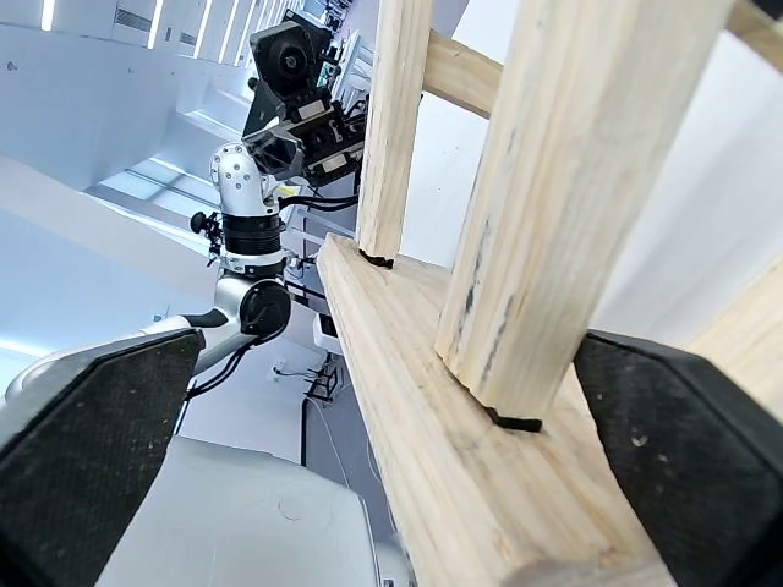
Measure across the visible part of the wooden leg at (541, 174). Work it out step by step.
Physical span: about 3.0 cm
Edges: (485, 149), (635, 216)
Span in the image = sqrt((635 - 485)^2 + (216 - 149)^2) = 164 px
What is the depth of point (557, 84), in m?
0.06
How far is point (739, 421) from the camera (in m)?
0.05
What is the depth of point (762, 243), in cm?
15.3
